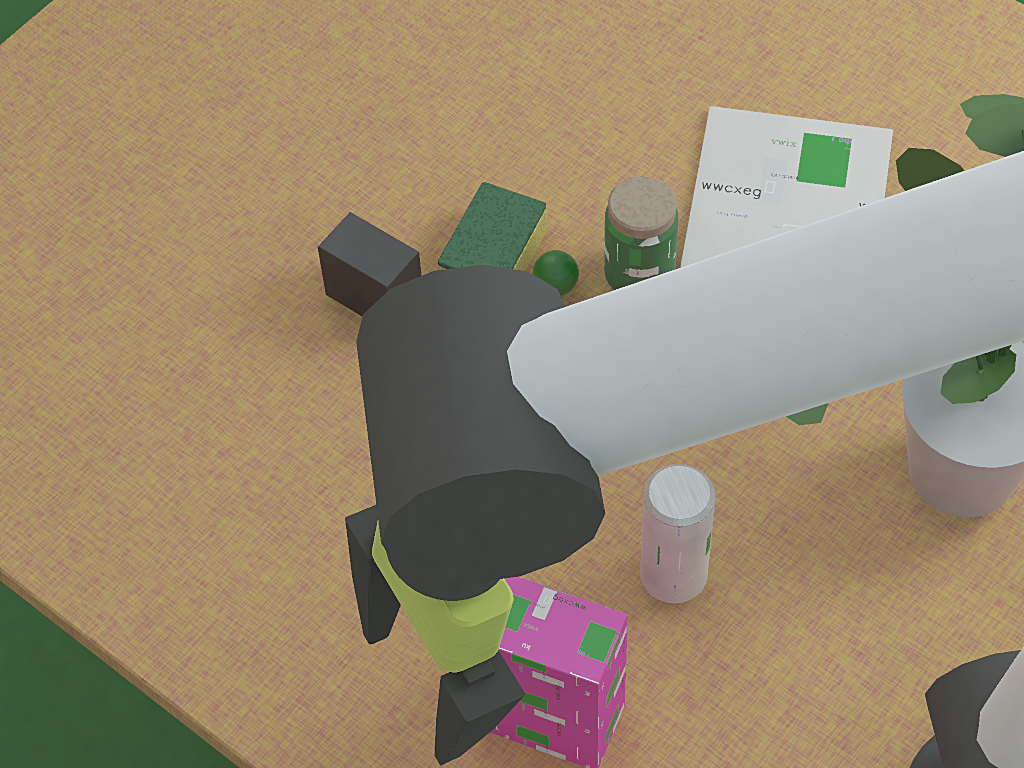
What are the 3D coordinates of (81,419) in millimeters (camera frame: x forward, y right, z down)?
(1852, -358, 30)

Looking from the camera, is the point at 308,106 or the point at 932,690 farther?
the point at 308,106

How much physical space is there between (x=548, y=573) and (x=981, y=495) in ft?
1.128

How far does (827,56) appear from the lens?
2.039 meters

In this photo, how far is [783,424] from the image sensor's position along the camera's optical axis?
1.830 meters

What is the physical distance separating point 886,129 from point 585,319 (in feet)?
3.298

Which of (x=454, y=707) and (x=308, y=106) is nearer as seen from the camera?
(x=454, y=707)

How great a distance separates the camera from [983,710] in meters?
1.506

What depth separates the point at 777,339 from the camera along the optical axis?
1003 millimetres

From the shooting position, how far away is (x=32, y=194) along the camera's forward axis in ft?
6.496

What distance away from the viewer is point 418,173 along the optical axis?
1980 millimetres

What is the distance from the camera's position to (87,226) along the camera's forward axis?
195.9 centimetres

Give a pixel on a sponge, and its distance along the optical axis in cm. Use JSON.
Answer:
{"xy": [496, 231], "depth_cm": 189.3}

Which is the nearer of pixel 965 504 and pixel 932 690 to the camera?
pixel 932 690

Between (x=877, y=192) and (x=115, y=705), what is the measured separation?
100.2 cm

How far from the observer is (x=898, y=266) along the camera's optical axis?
3.243 feet

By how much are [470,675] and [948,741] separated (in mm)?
472

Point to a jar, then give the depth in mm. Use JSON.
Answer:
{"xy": [640, 231], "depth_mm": 1816}

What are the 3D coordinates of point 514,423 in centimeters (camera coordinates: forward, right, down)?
(102.5, 0.1, 1.8)
